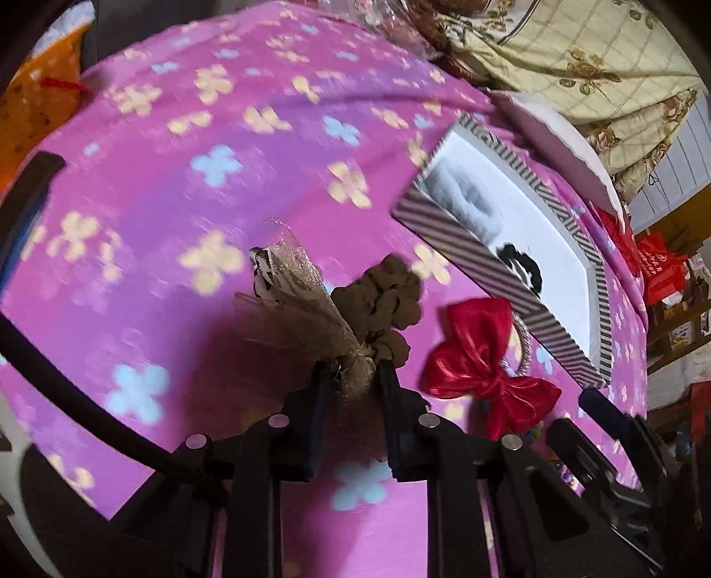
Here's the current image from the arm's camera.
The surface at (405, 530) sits 129 mm from the camera.
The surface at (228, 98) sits 189 mm from the camera.
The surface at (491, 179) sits 299 mm from the camera.
